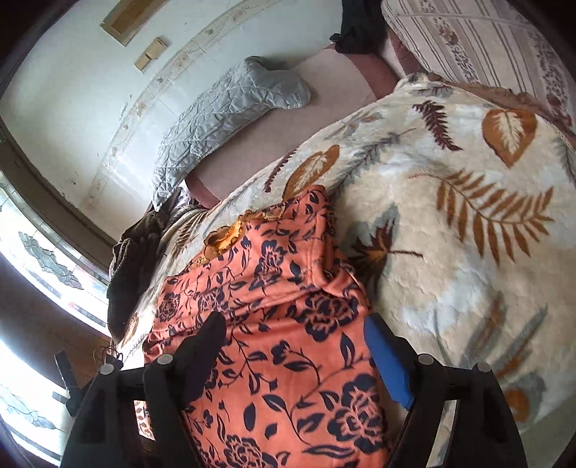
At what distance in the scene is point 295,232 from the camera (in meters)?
0.293

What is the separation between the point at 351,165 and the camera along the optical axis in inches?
14.15

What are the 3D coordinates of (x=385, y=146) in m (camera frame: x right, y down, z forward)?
(0.158, -0.182, 0.320)

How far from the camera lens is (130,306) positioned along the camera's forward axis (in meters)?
0.651

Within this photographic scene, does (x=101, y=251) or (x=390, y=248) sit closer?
(x=390, y=248)

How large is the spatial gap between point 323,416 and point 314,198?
0.281 meters

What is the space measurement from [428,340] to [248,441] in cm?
20.9

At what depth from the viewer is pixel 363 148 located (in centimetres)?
35.5

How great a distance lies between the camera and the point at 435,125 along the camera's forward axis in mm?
278

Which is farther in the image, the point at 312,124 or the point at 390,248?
the point at 312,124

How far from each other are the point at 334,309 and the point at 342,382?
72 millimetres

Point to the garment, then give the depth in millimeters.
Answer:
(288, 288), 244 millimeters

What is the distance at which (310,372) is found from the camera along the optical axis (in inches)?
7.41

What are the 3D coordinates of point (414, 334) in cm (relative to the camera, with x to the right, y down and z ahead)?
(10.2, 6.7, 15.6)

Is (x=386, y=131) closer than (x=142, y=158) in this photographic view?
Yes

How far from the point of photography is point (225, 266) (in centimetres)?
38.0

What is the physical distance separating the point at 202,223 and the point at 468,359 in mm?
716

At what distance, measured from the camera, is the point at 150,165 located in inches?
35.55
